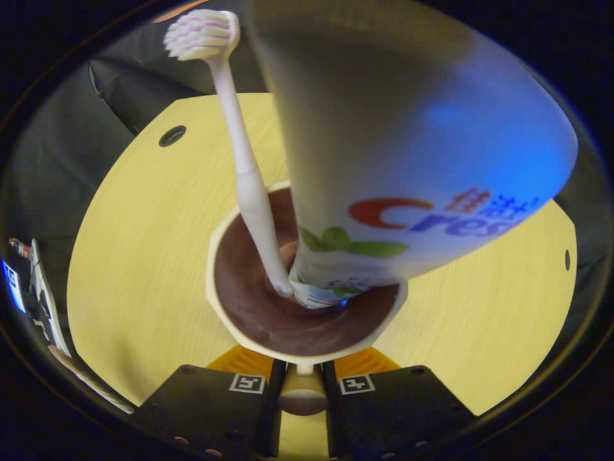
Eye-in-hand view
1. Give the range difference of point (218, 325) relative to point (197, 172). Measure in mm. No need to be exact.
-76
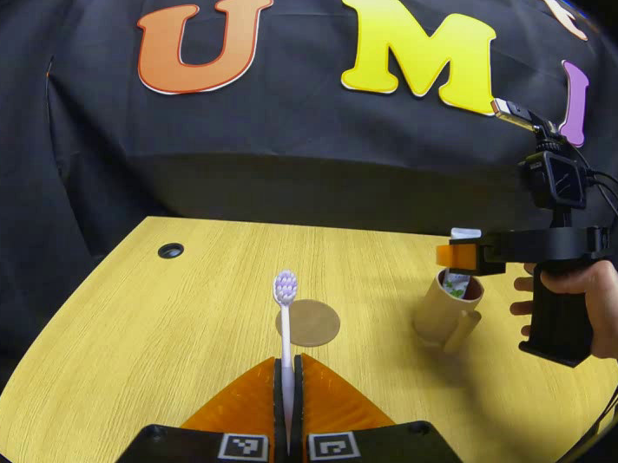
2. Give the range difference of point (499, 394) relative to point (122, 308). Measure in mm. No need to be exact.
-81
